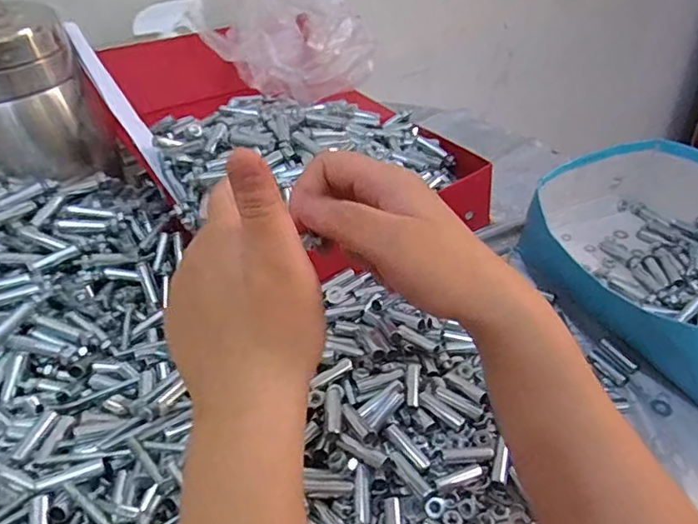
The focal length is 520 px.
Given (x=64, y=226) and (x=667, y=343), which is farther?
(x=64, y=226)

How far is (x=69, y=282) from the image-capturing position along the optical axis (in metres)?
0.52

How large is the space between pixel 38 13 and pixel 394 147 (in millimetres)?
371

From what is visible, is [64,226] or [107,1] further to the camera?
[107,1]

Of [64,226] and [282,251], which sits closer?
[282,251]

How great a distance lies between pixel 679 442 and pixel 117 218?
0.54m

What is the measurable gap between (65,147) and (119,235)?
0.14 m

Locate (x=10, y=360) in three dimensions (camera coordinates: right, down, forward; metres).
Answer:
(-0.268, 0.082, 0.474)

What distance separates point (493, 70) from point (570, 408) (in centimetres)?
114.0

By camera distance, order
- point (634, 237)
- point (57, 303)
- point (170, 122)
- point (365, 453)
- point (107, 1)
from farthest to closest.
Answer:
point (107, 1), point (170, 122), point (634, 237), point (57, 303), point (365, 453)

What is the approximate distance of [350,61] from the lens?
66.7 centimetres

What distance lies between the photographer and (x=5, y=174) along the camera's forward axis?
1.945ft

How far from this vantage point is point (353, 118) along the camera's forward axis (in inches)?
25.14

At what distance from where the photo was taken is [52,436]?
0.40 meters

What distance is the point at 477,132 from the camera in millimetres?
809

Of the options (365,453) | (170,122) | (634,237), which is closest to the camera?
(365,453)

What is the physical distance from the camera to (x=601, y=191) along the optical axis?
1.954ft

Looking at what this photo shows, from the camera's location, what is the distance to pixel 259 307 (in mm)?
216

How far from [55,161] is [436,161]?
40.5cm

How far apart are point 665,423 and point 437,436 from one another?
185 millimetres

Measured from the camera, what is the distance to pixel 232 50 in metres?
0.62

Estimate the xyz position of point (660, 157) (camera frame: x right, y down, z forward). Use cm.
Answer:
(36.2, -12.1, 56.1)

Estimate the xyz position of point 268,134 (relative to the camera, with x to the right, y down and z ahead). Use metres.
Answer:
(-0.074, -0.127, 0.553)
